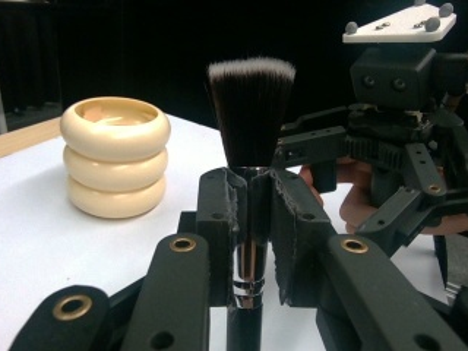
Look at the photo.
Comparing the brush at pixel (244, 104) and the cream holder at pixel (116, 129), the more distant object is the cream holder.
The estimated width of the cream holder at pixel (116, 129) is 9.6 centimeters.
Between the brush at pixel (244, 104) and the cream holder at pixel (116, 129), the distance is 21.0 centimeters.
